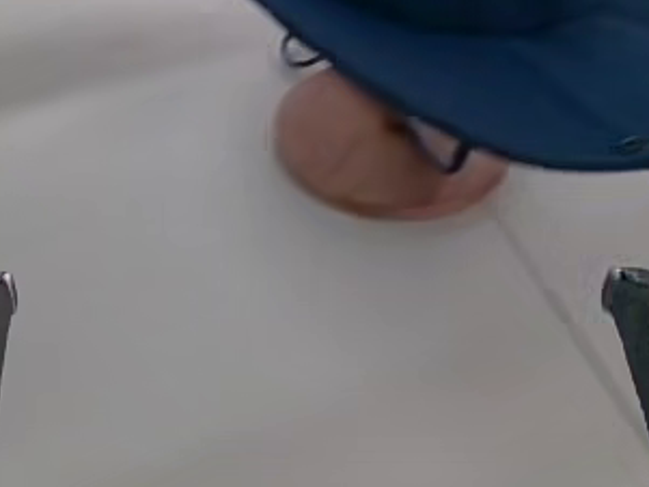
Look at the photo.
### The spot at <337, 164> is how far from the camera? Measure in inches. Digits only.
18.5

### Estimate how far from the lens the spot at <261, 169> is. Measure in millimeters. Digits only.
473

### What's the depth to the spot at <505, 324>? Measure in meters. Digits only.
0.411

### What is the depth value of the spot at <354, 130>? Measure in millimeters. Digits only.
489

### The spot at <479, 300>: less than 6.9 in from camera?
no

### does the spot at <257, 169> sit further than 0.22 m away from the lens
yes

